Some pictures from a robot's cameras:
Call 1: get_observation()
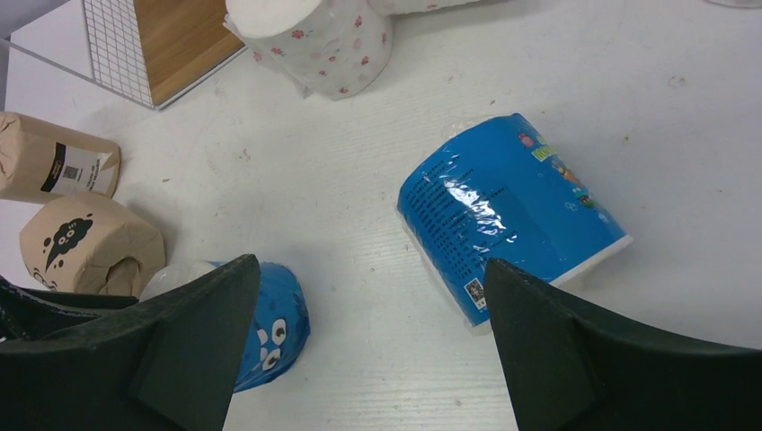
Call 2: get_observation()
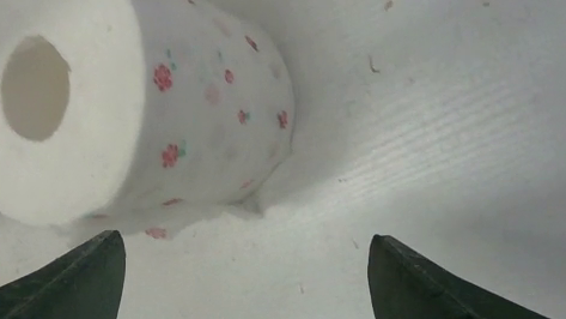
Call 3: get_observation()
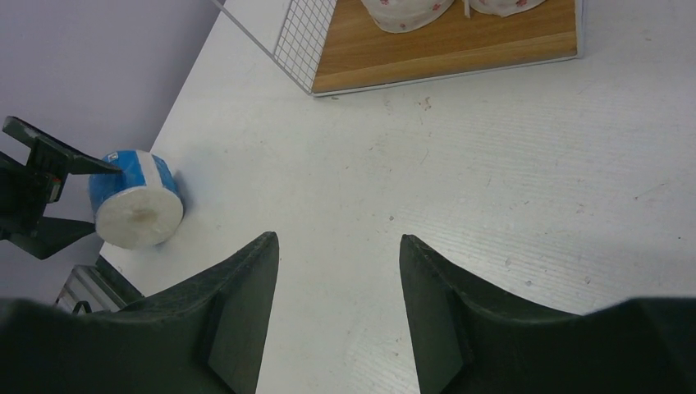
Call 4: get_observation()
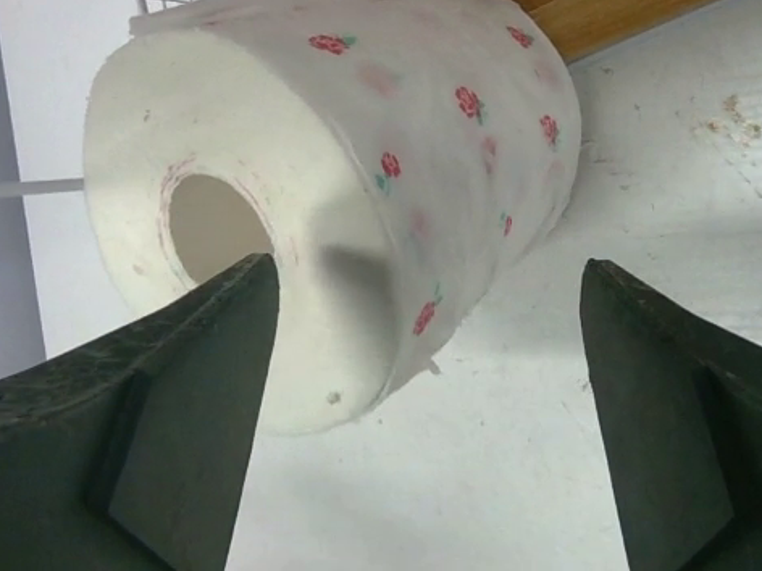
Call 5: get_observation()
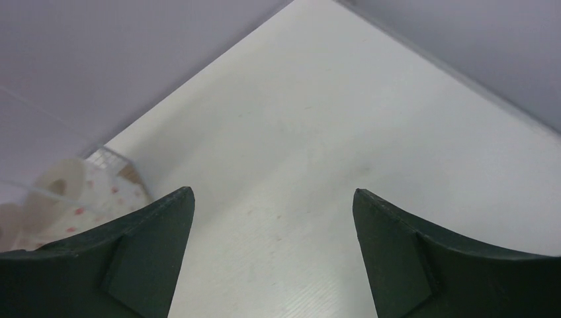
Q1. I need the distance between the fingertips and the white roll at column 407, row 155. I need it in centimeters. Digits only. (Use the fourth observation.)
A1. 3

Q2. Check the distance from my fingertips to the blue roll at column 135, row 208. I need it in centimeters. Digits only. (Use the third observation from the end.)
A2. 43

